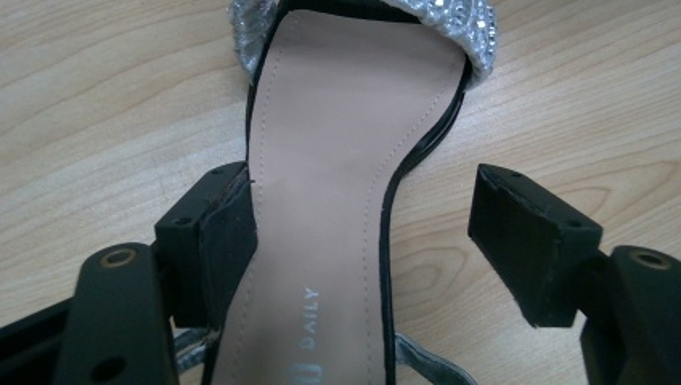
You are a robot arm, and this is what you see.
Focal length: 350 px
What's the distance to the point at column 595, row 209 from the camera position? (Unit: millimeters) About 159 millimeters from the camera.
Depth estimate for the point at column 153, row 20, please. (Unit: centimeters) Its depth is about 14.6 centimeters.
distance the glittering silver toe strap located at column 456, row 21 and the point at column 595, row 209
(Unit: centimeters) ~10.8 centimeters
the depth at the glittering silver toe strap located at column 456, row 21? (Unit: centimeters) Roughly 12.5 centimeters.
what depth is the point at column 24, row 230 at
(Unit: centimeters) Looks like 13.1 centimeters.
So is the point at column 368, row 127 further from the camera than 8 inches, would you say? No.
